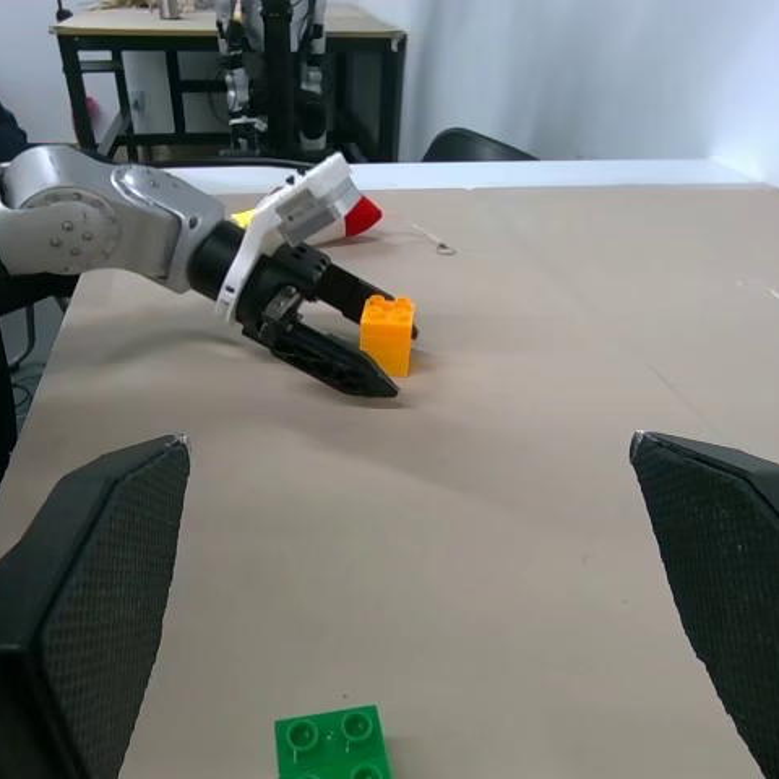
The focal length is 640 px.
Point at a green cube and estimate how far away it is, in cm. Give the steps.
Position in the image: (335, 745)
Edge pixels: (278, 751), (383, 742)
Apparent size = sqrt((383 - 278)^2 + (751 - 742)^2) = 105 px
Physical size: about 2.9 cm
Distance = focal length * physical size / apparent size = 640 * 2.9 / 105 = 17.7 cm
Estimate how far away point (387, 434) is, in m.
0.343
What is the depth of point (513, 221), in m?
0.623
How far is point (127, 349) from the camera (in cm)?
40.3
